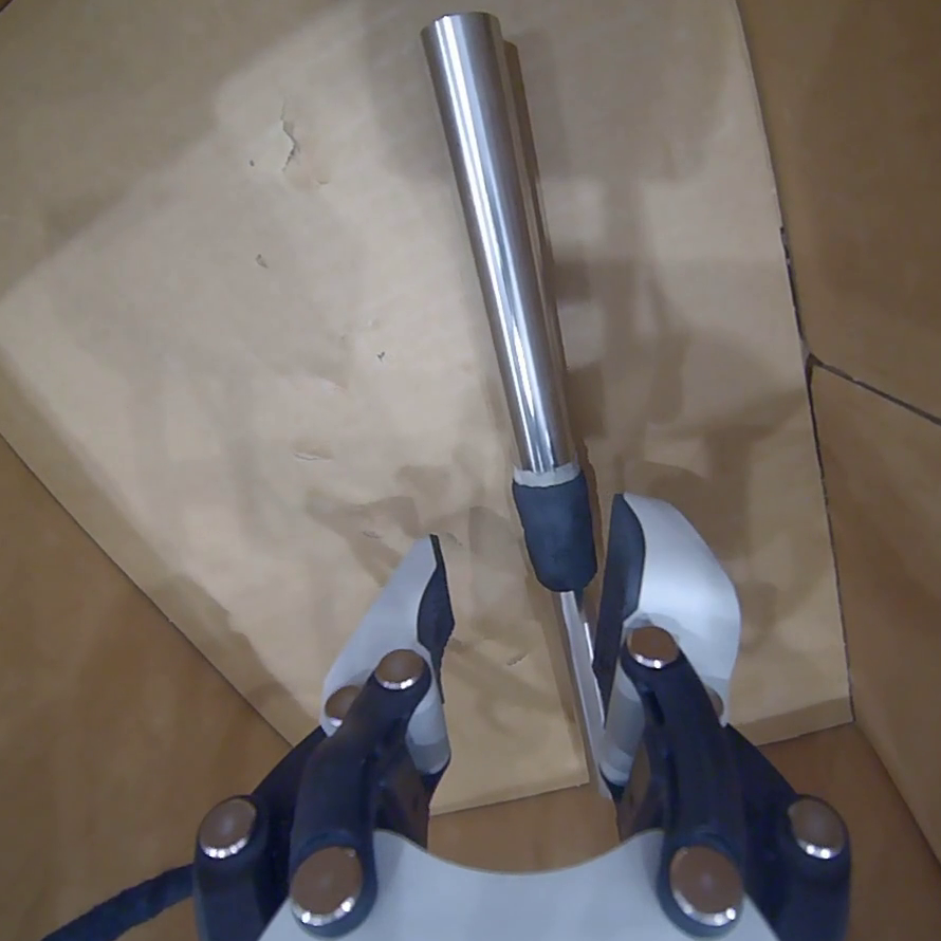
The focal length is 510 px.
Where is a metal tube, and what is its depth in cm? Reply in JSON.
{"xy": [506, 264], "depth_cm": 10.9}
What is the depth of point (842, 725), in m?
0.198
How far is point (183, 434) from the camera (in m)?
0.146
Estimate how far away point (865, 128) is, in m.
0.076
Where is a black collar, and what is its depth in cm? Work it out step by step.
Position in the image: (553, 539)
Edges: (523, 536), (592, 526)
Span in pixels = √((592 − 523)² + (536 − 526)²) = 70 px
Real span ≈ 1.9 cm
Distance from the camera = focal length × real span / span in pixels = 510 × 1.9 / 70 = 13.8 cm
